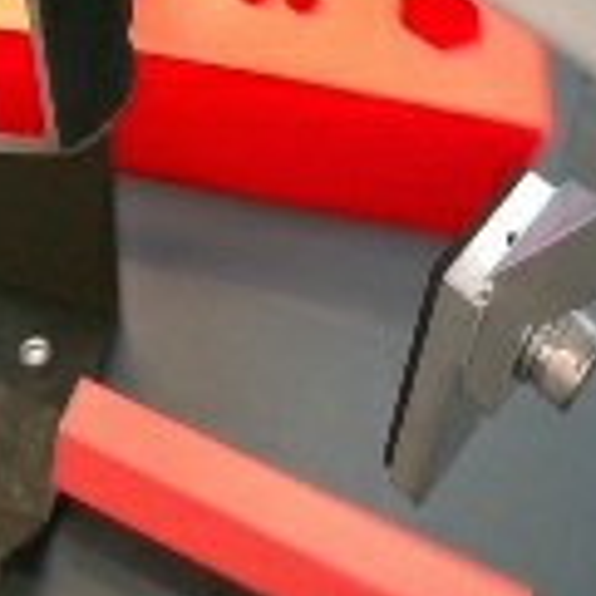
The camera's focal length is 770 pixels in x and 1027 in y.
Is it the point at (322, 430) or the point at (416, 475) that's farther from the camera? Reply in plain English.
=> Of the two, the point at (322, 430) and the point at (416, 475), the farther is the point at (322, 430).
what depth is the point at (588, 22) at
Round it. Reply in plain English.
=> The camera is separated from the point at (588, 22) by 7 centimetres.
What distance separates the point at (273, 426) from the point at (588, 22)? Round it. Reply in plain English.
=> The Euclidean distance from the point at (273, 426) to the point at (588, 22) measures 22 centimetres.
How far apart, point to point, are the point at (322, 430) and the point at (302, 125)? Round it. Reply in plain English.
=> The straight-line distance between the point at (322, 430) and the point at (302, 125) is 9 centimetres.
